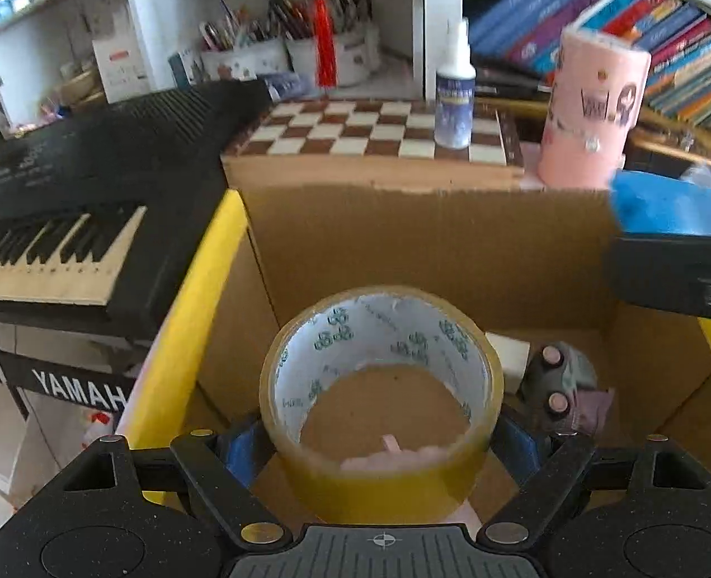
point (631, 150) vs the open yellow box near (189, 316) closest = open yellow box near (189, 316)
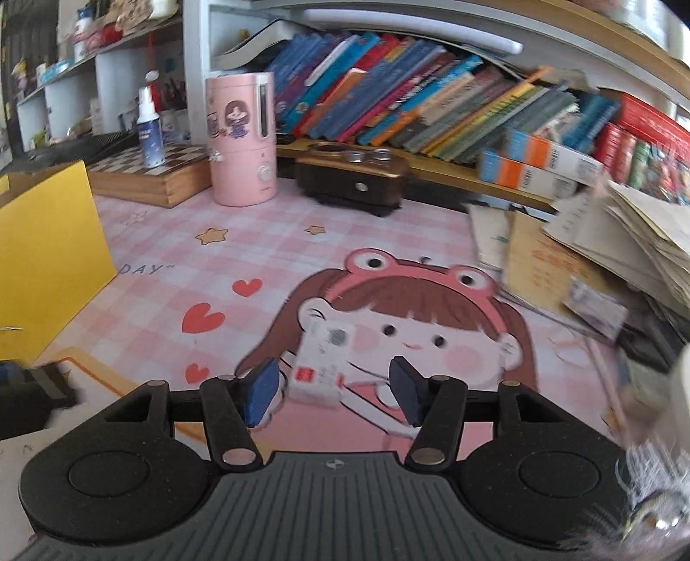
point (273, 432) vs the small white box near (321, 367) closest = point (273, 432)
